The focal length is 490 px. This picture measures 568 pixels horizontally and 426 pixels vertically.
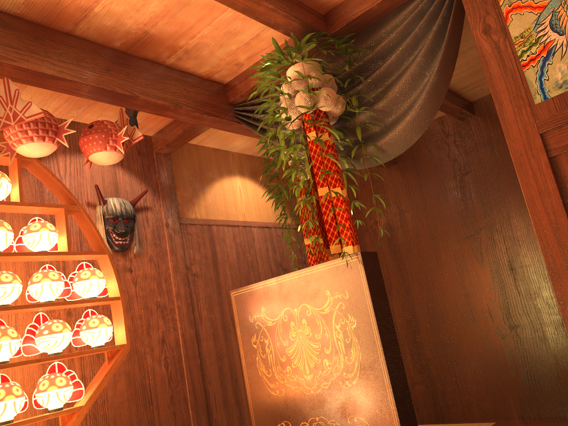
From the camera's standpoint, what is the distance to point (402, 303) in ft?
14.4

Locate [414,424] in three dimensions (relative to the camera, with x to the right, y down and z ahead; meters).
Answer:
(0.54, 0.88, 2.01)

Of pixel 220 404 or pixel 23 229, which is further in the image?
pixel 220 404

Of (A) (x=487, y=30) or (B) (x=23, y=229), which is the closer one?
(A) (x=487, y=30)

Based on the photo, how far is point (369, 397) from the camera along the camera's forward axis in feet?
6.60

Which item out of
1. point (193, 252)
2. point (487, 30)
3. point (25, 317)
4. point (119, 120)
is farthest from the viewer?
point (193, 252)

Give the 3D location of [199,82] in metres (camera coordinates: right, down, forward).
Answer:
(-0.49, -0.77, 2.93)

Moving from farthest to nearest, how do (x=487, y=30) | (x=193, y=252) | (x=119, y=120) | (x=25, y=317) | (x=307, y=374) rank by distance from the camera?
(x=193, y=252), (x=25, y=317), (x=119, y=120), (x=307, y=374), (x=487, y=30)

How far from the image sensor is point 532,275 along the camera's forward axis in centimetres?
365

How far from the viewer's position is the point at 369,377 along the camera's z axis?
2020 millimetres

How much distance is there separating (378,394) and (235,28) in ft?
6.22

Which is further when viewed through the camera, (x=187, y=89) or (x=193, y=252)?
(x=193, y=252)

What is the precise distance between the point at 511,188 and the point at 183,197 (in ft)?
8.33

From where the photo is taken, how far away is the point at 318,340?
7.19 feet

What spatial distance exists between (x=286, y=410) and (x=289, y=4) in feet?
6.25

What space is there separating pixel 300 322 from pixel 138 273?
1370 millimetres

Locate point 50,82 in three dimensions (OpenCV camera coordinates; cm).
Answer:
(-105, -59, 231)

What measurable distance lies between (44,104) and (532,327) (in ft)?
12.0

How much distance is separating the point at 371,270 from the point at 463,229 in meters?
2.23

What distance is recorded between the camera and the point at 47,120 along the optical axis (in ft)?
6.77

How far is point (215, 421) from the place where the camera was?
10.7ft

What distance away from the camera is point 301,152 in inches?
105

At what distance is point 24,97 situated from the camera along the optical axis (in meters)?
2.85
